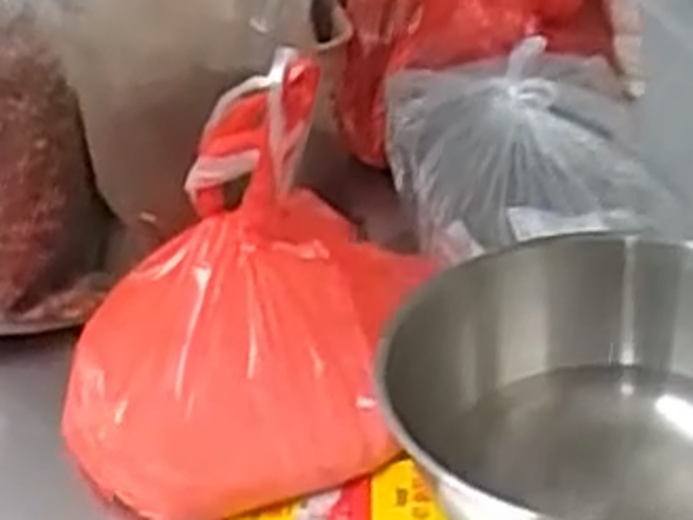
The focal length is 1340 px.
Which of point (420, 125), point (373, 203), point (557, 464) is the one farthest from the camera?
point (373, 203)

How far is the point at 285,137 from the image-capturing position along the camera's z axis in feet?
2.190

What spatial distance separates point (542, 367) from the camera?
0.713 m

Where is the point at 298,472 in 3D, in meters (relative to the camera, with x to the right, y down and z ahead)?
(-0.024, 0.106, 0.672)

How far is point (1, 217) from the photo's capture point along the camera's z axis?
0.801m

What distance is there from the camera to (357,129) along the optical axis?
931 millimetres

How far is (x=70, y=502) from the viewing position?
793 mm

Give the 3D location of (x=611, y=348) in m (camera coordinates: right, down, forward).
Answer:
(0.139, 0.046, 0.697)

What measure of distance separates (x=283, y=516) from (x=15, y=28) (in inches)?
12.87

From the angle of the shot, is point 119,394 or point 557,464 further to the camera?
point 119,394

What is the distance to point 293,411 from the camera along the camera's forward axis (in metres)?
0.671

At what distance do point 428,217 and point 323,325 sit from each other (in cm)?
10.8

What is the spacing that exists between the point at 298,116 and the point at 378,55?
0.290 m

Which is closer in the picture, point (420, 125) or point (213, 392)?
point (213, 392)

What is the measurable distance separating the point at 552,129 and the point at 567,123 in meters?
0.010

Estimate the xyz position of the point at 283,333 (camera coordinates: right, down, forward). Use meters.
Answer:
(-0.032, 0.038, 0.690)

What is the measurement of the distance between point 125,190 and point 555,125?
0.267 m

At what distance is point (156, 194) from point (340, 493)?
0.797 ft

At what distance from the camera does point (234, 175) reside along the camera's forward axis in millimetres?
691

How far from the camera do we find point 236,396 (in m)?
0.674

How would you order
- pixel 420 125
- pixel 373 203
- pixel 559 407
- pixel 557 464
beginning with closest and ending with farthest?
1. pixel 557 464
2. pixel 559 407
3. pixel 420 125
4. pixel 373 203

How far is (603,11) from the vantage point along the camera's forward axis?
0.921m
